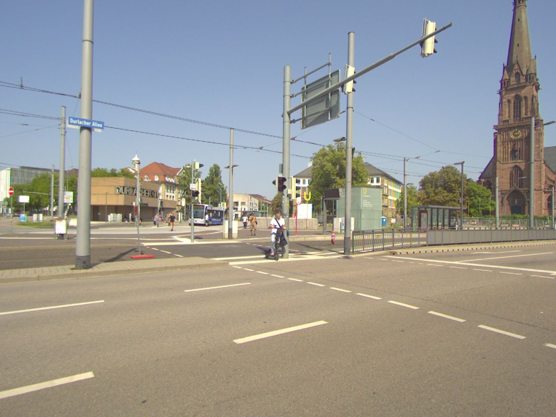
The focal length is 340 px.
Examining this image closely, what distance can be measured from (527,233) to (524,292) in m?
24.0

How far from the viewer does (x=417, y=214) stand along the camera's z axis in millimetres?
36639

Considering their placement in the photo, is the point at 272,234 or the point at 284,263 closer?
the point at 284,263

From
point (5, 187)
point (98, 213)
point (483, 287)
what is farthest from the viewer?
point (98, 213)

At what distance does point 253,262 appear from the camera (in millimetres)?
10666

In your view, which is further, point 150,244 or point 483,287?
point 150,244

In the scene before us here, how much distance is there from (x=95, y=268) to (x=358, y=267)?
22.9 ft

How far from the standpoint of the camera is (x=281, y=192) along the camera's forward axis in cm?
1296

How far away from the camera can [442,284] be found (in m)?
7.48

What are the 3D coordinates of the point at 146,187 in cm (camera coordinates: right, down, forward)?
(-2600, -398, 6611)

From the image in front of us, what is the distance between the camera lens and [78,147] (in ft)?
28.9

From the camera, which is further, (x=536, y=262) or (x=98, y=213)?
(x=98, y=213)

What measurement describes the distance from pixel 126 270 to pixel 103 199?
185 feet

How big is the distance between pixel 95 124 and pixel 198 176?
11.3 meters

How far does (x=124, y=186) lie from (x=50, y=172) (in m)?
17.8

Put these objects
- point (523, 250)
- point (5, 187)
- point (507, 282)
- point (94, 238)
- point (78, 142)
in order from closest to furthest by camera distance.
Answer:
point (507, 282), point (78, 142), point (523, 250), point (94, 238), point (5, 187)

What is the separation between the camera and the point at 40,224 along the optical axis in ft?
119

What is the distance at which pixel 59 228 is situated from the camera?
1975 cm

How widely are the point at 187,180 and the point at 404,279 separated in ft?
48.7

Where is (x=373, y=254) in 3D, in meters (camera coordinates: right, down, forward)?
(3.73, 1.75, 13.67)

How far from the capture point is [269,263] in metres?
10.4

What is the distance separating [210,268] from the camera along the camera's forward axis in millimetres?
9239

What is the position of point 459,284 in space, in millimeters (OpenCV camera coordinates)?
(3691, 1496, 7218)
